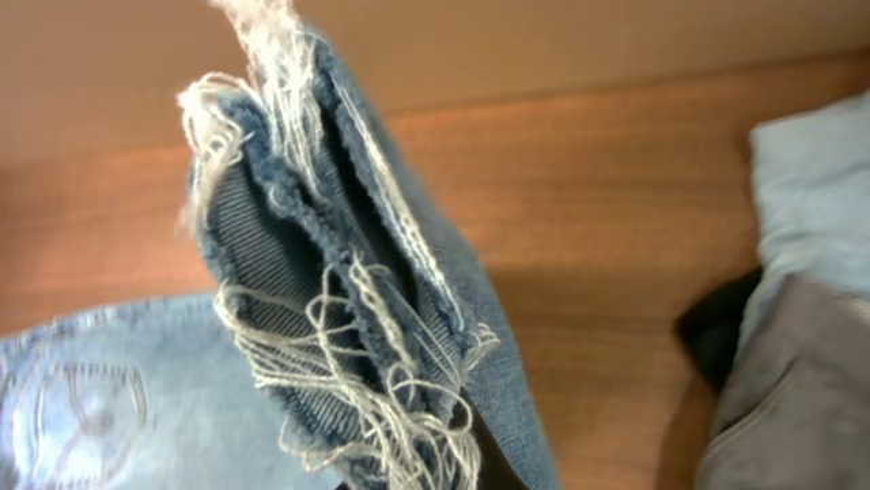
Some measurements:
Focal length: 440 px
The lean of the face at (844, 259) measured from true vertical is 84 deg.
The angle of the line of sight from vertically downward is 25 deg.
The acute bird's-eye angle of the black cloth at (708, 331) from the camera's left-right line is 63 deg.
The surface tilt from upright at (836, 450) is 85 deg.
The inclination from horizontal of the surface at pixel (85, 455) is 0 deg.
